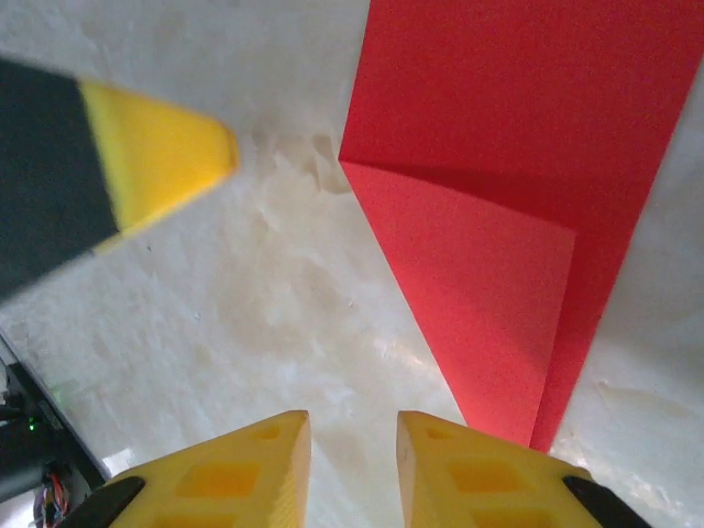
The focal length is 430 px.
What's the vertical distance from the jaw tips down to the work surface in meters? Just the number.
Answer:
0.059
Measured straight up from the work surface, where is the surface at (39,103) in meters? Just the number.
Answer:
0.094
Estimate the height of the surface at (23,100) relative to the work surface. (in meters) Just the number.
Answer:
0.096
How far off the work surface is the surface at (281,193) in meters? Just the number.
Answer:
0.000
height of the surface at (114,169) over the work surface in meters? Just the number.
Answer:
0.083
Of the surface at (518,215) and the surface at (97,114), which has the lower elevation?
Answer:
surface at (518,215)
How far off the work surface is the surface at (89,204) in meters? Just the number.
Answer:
0.087
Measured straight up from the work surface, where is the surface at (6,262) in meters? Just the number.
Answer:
0.101
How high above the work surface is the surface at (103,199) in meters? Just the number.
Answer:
0.085
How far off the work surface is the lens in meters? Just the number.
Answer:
0.129
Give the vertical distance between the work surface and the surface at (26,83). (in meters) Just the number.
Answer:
0.096
